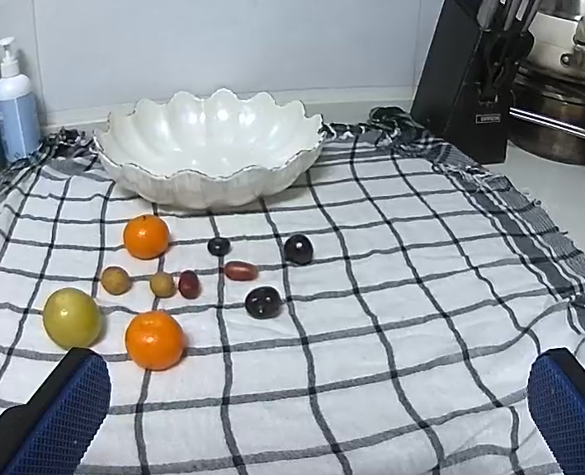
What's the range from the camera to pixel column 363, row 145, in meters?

~0.742 meters

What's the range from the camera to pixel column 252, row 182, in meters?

~0.524 meters

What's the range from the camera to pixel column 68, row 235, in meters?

~0.518 meters

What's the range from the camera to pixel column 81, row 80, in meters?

~0.678 meters

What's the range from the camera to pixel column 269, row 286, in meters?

~0.456 meters

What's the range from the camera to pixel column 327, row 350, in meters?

~0.389 meters

